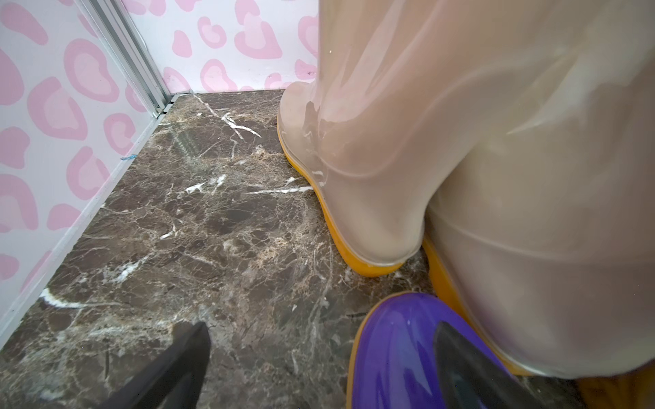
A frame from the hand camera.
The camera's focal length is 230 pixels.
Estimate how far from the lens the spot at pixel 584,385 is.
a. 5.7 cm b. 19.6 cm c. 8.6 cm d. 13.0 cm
d
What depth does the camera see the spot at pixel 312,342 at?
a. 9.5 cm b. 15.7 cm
b
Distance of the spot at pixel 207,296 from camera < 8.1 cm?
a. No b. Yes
a
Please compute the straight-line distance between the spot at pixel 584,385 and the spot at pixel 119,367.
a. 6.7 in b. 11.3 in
b
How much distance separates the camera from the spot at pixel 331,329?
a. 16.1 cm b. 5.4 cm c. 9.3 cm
a
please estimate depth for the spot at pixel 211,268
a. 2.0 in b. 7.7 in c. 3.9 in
b
